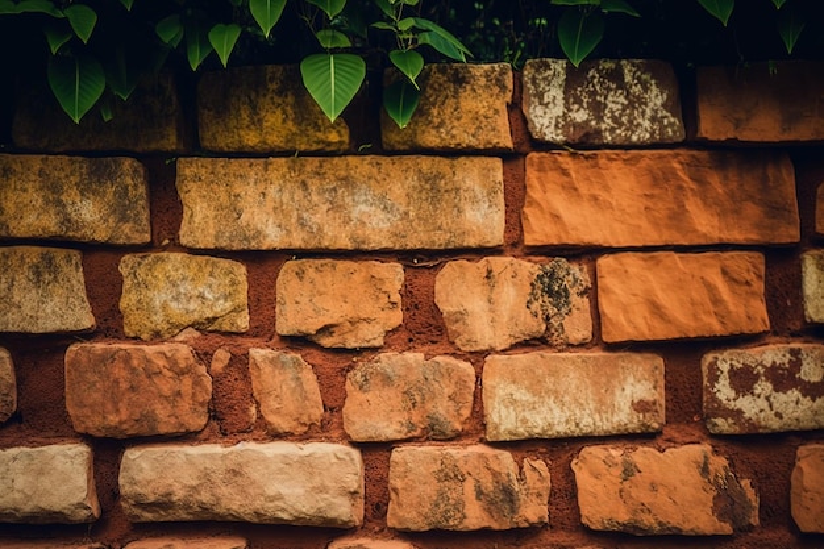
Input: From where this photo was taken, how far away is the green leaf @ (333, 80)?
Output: 93.9 cm.
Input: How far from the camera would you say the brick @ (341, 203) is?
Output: 98.6 cm.
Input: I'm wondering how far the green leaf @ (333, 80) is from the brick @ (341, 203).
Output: 11.9 cm.
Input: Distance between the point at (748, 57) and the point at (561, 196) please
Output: 23.1 cm.
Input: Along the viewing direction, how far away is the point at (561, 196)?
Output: 99.1 cm.
